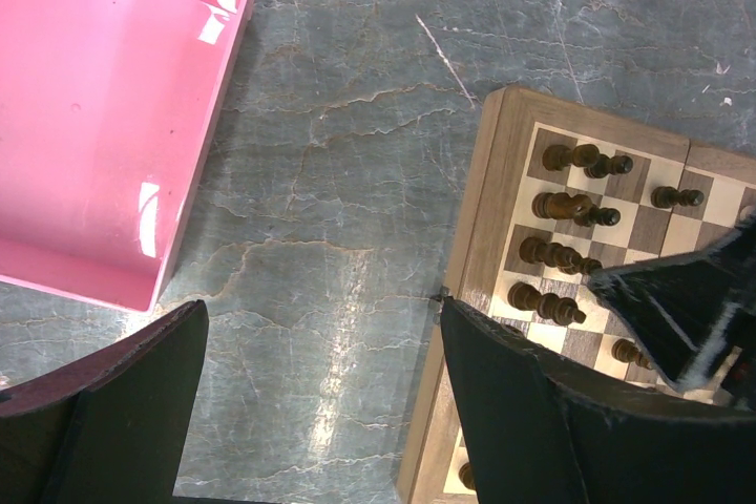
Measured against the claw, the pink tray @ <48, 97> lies left.
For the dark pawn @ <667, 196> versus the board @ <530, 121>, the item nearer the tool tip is the board.
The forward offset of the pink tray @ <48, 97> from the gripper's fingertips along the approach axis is 13.8 cm.
